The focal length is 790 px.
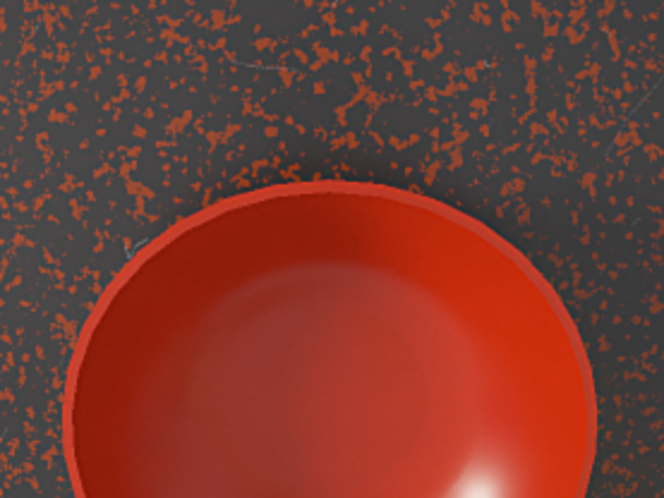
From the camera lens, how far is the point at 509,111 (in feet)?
0.769

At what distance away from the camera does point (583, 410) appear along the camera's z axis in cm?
21.1

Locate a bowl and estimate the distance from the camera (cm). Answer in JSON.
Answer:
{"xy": [329, 422], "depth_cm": 25.2}

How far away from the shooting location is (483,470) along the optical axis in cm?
24.5

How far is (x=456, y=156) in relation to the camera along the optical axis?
237mm

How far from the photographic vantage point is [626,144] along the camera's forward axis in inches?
9.29

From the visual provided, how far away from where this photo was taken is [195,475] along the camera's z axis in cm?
24.9

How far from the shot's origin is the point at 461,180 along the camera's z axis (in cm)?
23.9
